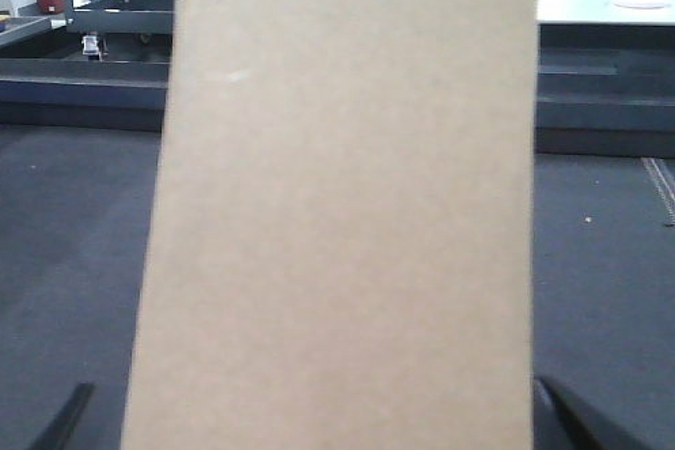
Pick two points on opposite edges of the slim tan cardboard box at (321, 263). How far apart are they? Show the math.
Physical span ~ 4.9 cm
Endpoints: (145, 261), (529, 266)
Span in pixels = sqrt((529 - 145)**2 + (266 - 261)**2) = 384 px
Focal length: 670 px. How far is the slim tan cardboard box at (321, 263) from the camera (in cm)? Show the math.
Depth = focal length * physical span / span in pixels = 670 * 4.9 / 384 = 8.5 cm
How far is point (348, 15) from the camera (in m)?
0.088
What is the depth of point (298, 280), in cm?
8.4
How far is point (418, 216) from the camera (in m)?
0.084
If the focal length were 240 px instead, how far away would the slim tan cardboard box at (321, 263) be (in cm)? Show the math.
Depth = focal length * physical span / span in pixels = 240 * 4.9 / 384 = 3.1 cm
